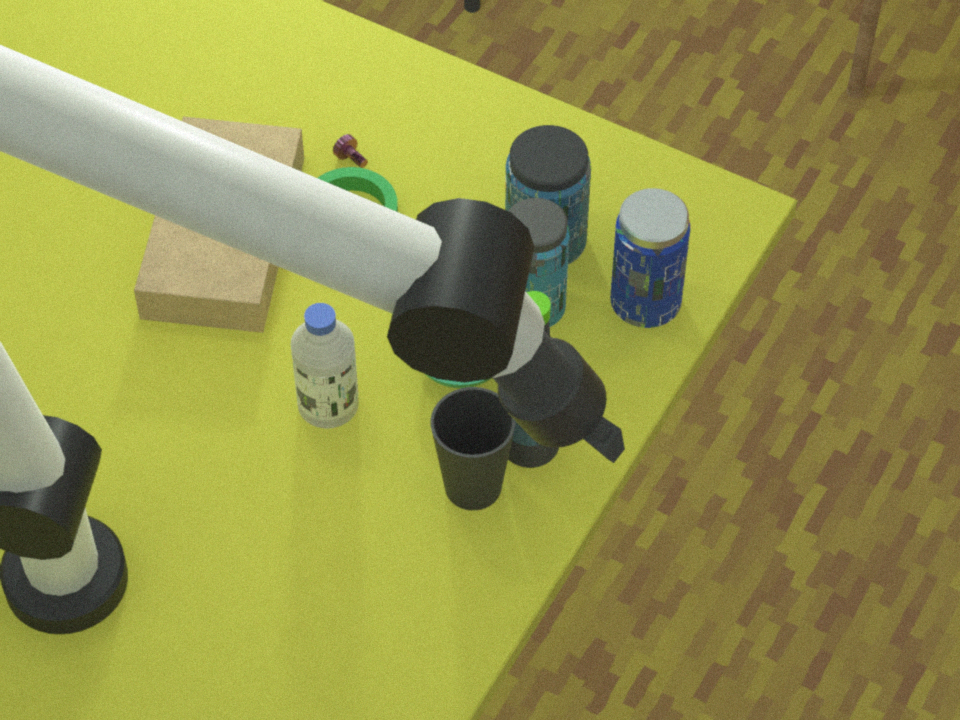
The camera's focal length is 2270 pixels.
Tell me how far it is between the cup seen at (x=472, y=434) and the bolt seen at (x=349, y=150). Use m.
Approximately 0.41 meters.
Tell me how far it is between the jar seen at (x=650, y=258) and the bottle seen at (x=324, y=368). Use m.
Approximately 0.34 meters.
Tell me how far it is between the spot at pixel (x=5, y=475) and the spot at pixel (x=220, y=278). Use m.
Approximately 0.43 meters.
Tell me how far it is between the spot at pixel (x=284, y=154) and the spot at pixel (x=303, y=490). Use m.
Approximately 0.40 meters.
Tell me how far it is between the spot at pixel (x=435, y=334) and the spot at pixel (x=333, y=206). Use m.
Approximately 0.11 meters.
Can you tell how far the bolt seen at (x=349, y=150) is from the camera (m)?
Approximately 2.47 meters.
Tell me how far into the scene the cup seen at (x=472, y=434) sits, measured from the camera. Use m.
Approximately 2.22 meters.
